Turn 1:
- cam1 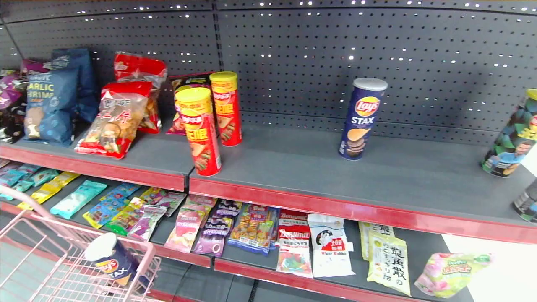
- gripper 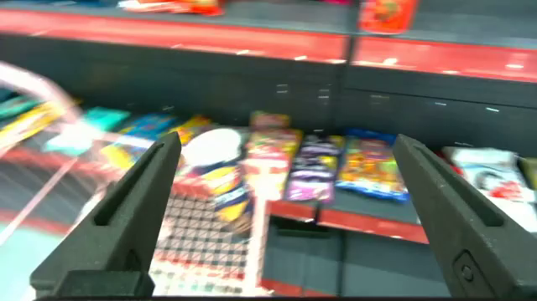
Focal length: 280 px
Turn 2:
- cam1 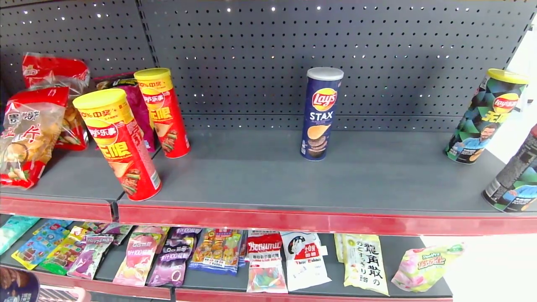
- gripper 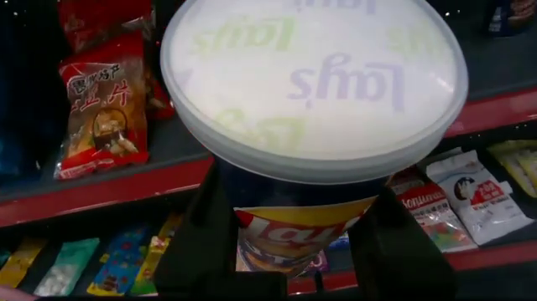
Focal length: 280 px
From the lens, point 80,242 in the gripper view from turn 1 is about seven centimetres away.
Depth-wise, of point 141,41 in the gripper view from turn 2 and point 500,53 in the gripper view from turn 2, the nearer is point 500,53 in the gripper view from turn 2.
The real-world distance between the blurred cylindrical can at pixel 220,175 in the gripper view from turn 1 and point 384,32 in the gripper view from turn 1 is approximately thirty-one centimetres.
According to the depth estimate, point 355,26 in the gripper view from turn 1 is forty centimetres from the camera.
